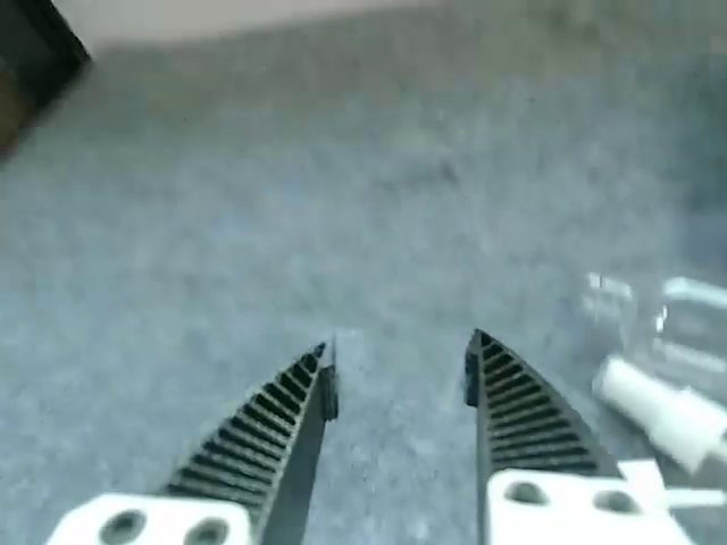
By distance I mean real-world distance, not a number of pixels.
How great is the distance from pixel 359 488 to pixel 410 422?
33 mm

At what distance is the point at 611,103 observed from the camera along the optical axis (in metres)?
0.29

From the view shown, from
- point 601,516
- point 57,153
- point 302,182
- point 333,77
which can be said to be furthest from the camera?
point 57,153

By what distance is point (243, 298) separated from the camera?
28.2cm

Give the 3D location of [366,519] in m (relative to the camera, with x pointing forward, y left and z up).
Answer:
(0.199, -0.002, -0.095)

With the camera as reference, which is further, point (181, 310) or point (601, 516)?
point (181, 310)

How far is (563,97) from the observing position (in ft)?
0.99

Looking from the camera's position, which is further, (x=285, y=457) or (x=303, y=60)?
(x=303, y=60)

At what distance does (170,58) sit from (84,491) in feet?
1.25

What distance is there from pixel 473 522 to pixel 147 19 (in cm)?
50.3

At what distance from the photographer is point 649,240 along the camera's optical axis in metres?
0.23

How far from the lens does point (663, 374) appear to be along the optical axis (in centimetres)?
19.9

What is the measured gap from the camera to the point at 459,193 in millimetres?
281

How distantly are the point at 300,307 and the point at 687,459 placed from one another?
0.18 meters

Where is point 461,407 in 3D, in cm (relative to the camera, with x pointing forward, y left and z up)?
(21.4, -4.2, -5.6)

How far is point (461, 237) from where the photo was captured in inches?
10.36

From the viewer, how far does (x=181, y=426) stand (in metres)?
0.25

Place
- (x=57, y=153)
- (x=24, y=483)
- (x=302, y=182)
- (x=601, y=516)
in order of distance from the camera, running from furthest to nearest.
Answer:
(x=57, y=153), (x=302, y=182), (x=24, y=483), (x=601, y=516)

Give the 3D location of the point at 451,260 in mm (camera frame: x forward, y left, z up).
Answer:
(257, -45, 6)

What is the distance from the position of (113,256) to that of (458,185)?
222 millimetres

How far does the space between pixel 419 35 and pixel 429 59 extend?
0.03 meters

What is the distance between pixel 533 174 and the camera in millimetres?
274

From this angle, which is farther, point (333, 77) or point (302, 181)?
point (333, 77)
